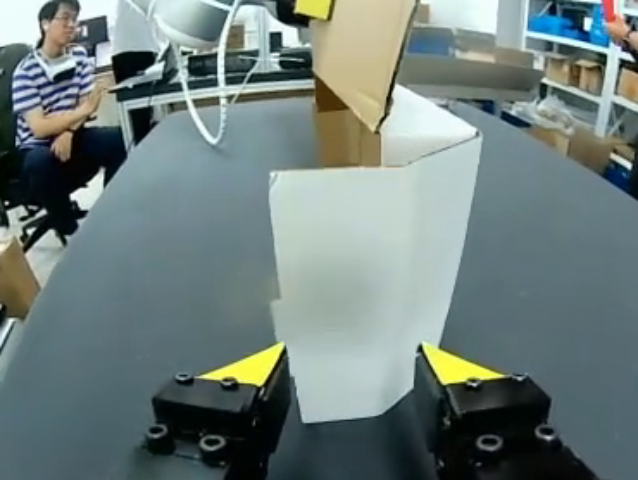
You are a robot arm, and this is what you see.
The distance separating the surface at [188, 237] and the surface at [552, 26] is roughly 345.6 cm.
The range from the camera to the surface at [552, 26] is 228.9 cm.
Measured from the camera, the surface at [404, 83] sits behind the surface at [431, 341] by 170.4 cm.
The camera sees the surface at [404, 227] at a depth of 11.3 cm.
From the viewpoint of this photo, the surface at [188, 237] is 31.4 cm away.
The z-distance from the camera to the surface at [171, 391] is 7.9 cm.
